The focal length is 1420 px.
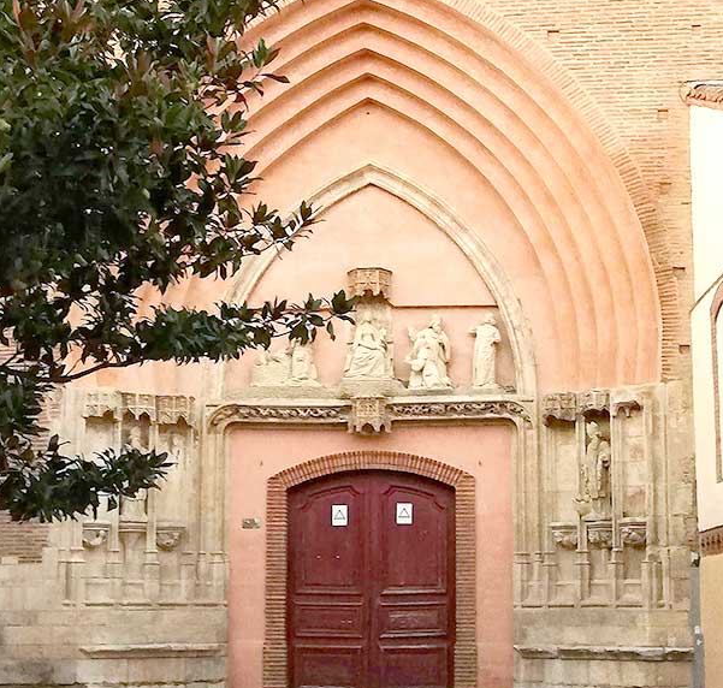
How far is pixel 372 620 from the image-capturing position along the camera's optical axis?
1375 cm

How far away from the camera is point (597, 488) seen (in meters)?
13.0

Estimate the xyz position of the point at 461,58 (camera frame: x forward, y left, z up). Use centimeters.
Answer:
(1375, -97, 276)

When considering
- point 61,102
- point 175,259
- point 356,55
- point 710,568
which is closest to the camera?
point 61,102

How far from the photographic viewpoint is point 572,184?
13.4 metres

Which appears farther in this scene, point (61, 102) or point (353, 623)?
point (353, 623)

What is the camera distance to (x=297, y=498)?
46.0 ft

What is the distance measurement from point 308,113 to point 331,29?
878mm

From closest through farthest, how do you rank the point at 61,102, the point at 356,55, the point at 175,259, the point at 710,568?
1. the point at 61,102
2. the point at 175,259
3. the point at 710,568
4. the point at 356,55

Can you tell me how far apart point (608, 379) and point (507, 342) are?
119cm

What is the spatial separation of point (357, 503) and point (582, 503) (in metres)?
2.27

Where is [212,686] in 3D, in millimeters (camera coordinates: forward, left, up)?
(13326, 1391, -3192)

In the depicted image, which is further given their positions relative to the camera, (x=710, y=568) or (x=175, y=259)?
(x=710, y=568)

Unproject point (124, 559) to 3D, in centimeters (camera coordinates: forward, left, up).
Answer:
(1315, 218, -199)

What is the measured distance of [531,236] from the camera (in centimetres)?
1383

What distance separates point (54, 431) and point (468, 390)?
3955mm

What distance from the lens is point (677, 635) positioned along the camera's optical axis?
1241cm

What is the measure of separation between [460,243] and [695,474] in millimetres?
3297

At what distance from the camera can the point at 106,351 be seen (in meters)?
7.03

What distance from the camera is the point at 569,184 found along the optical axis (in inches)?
531

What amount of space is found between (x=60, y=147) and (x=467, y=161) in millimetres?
8600

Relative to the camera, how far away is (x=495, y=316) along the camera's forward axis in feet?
46.0

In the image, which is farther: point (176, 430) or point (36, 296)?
point (176, 430)
